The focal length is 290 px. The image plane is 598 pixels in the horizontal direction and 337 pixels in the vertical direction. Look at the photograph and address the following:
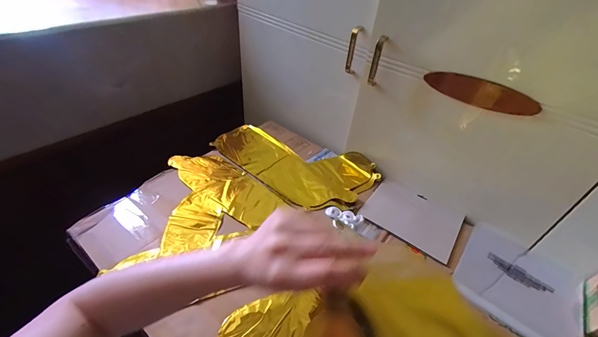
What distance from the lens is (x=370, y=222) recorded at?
0.617 m

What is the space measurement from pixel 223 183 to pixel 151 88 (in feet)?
1.489

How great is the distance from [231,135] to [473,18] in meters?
0.637

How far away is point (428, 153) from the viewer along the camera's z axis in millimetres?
680

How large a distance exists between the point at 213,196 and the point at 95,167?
0.584 m

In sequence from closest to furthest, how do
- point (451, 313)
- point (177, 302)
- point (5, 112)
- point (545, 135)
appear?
point (451, 313) < point (177, 302) < point (545, 135) < point (5, 112)

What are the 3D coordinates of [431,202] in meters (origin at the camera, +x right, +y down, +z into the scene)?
(0.314, 0.081, 0.685)

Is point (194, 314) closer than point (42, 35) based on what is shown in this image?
Yes

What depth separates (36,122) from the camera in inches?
32.83

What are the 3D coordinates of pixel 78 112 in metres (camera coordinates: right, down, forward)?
(-0.656, -0.166, 0.859)

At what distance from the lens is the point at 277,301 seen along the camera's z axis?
0.480 meters

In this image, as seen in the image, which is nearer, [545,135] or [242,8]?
[545,135]

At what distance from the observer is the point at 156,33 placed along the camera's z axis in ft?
2.479

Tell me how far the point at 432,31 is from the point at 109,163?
1032 mm

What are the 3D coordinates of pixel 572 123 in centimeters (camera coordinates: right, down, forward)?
(51.9, -8.5, 54.8)

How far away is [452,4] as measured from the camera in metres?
0.574

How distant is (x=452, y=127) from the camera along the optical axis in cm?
63.0

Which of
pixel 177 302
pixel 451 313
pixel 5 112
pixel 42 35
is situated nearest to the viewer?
pixel 451 313

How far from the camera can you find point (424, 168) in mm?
695

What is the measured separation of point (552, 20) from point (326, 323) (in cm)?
68.6

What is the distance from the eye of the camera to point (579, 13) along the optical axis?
527 mm

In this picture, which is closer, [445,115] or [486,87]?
[486,87]

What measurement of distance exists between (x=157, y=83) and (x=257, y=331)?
772 millimetres
